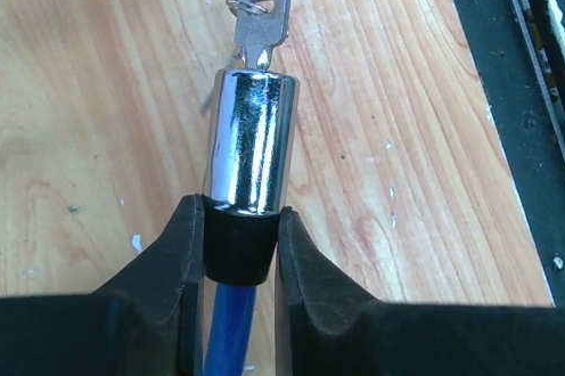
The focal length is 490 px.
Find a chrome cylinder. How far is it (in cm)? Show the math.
Position in the image: (254, 94)
Edges: (242, 214), (258, 71)
Span in pixels = sqrt((258 - 242)^2 + (214 - 71)^2) = 144 px
True span ≈ 3.8 cm
Distance from the camera = focal length * true span / span in pixels = 490 * 3.8 / 144 = 12.9 cm
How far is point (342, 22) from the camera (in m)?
0.179
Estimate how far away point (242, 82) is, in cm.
13.2
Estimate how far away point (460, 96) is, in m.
0.178
